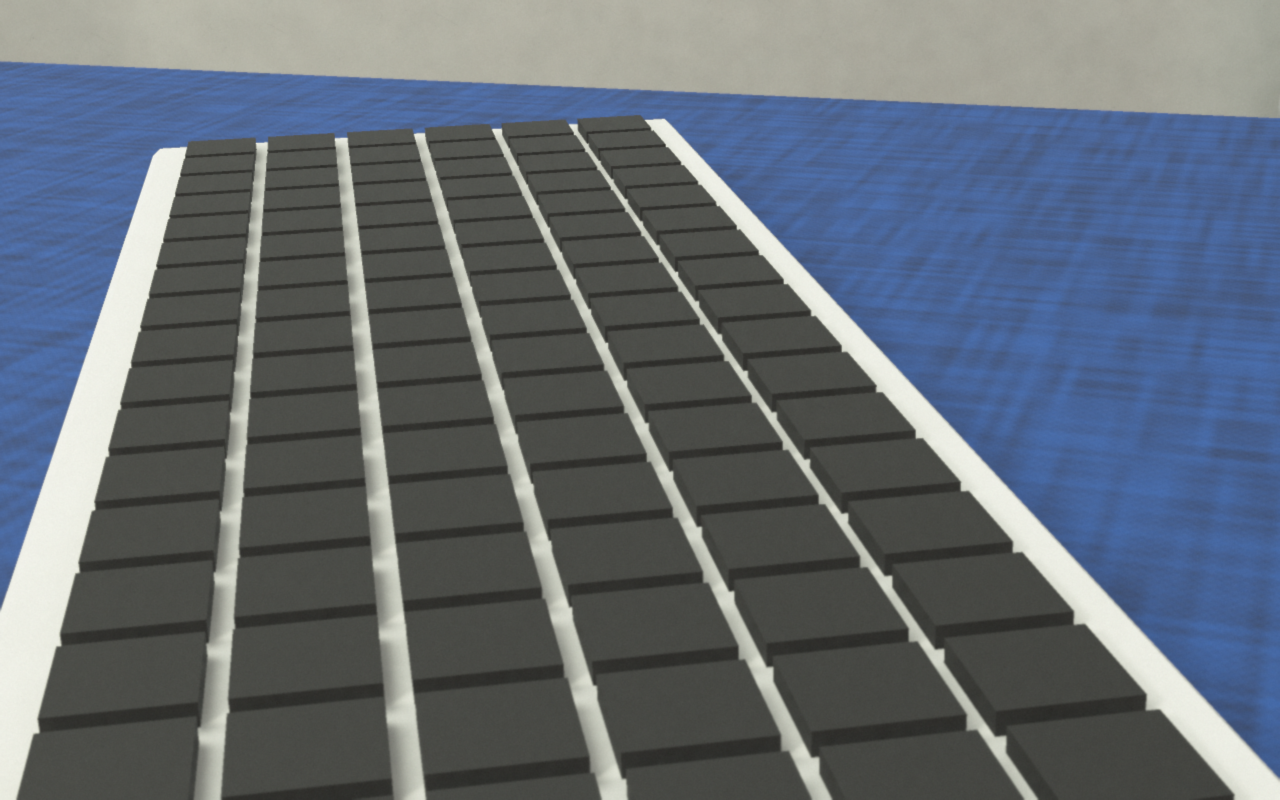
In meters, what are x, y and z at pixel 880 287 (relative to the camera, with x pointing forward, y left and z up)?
(0.381, -0.049, 0.023)

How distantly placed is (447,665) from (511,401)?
0.265 ft

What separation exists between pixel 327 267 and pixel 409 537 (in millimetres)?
123

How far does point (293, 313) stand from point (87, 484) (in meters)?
0.069

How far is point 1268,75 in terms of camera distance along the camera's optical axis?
2567 millimetres

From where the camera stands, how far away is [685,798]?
17.2 cm

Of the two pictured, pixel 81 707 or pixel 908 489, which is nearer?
pixel 81 707

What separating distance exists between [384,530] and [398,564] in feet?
0.054

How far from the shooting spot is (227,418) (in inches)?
10.66

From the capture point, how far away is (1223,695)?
22.1 centimetres

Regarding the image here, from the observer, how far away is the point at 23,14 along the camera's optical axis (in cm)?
220.9

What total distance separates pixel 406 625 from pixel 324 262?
15.2cm

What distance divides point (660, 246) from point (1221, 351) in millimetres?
106

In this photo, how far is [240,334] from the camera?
316mm

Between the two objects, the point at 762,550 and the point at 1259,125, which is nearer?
the point at 762,550

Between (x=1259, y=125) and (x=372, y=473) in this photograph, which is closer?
(x=372, y=473)

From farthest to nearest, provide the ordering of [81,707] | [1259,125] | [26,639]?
[1259,125], [26,639], [81,707]

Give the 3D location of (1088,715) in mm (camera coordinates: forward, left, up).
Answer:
(188, -45, -32)

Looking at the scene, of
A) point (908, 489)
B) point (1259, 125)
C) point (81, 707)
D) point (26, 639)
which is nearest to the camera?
point (81, 707)

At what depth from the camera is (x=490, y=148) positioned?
43.5 centimetres

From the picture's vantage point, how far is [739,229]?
14.22 inches

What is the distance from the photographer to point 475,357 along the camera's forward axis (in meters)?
0.293

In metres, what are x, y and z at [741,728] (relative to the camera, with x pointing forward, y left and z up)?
(0.184, -0.010, -0.032)
